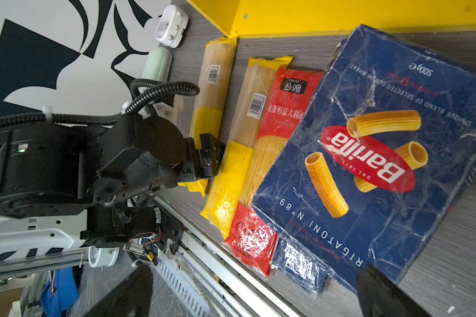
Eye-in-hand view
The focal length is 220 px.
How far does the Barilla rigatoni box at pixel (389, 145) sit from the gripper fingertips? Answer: About 0.165 m straight-line.
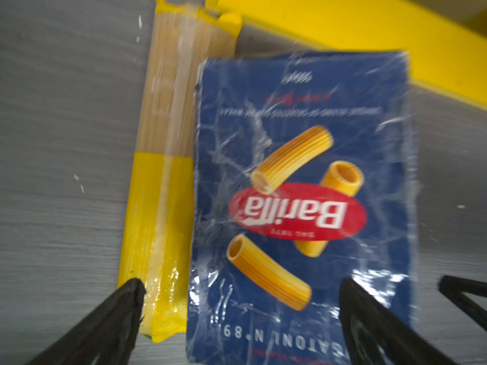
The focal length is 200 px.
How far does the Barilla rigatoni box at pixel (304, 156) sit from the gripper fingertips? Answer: About 0.091 m straight-line.
